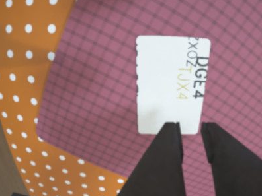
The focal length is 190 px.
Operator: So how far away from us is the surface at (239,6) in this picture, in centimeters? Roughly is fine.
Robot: 11 cm.
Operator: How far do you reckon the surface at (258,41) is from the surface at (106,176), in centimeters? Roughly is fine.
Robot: 21 cm.
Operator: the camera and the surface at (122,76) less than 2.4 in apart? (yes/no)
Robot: No.
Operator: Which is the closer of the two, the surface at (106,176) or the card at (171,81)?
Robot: The card at (171,81).
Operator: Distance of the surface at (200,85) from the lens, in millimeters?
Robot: 144 mm.
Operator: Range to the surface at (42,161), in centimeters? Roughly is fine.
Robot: 21 cm.
